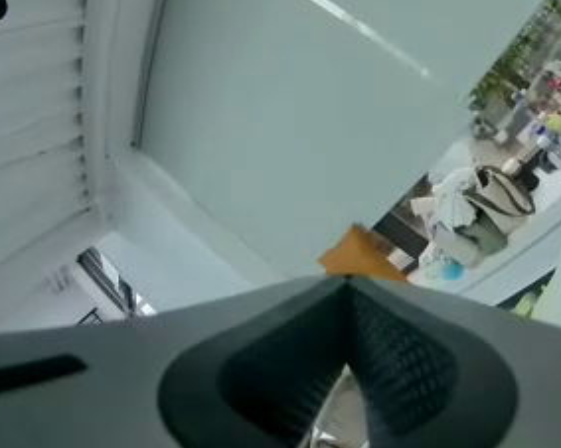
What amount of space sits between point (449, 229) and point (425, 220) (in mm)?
150

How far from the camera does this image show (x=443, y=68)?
919 millimetres

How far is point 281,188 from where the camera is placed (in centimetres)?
179.7

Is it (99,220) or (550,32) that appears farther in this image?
(99,220)

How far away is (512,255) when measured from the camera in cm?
103.8

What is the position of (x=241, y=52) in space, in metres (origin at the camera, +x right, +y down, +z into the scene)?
(-0.233, -0.857, 1.375)

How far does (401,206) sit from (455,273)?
47.2cm

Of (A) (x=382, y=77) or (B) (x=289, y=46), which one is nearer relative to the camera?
(A) (x=382, y=77)

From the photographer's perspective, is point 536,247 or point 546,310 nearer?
point 546,310

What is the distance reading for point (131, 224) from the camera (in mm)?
2905

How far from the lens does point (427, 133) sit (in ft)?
3.69

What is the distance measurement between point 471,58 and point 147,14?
1837mm

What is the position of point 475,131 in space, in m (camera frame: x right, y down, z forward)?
(1.045, -0.459, 1.325)

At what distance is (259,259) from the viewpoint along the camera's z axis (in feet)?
7.71

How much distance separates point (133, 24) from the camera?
153.7cm

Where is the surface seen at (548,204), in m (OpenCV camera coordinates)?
(0.976, -0.009, 0.841)

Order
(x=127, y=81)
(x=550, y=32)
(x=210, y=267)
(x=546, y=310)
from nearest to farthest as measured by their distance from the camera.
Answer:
(x=546, y=310)
(x=550, y=32)
(x=127, y=81)
(x=210, y=267)

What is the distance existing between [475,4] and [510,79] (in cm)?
58.4

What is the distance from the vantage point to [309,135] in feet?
4.79

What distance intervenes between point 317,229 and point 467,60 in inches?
50.47

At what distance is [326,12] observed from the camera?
40.45 inches

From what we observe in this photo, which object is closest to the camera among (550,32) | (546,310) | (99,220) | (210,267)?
(546,310)

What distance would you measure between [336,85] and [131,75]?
4.937ft
